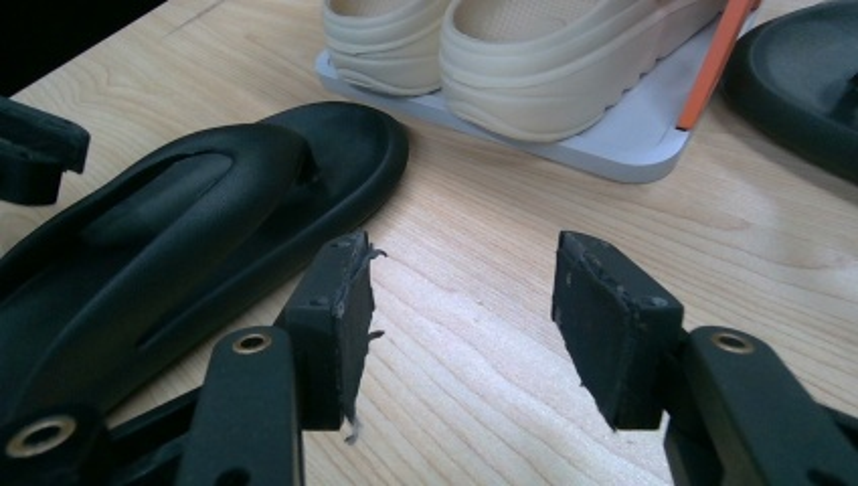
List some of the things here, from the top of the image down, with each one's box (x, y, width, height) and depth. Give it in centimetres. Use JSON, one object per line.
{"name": "black flip-flop", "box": [722, 0, 136, 182], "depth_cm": 20.0}
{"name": "orange stick", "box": [676, 0, 85, 130], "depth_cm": 19.3}
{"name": "beige clog shoe", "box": [324, 0, 125, 95], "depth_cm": 23.4}
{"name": "beige clog shoe", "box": [439, 0, 285, 142], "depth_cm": 18.8}
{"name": "white shoe rack", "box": [316, 18, 402, 166], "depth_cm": 20.9}
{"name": "black flip-flop", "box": [0, 101, 409, 322], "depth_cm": 16.6}

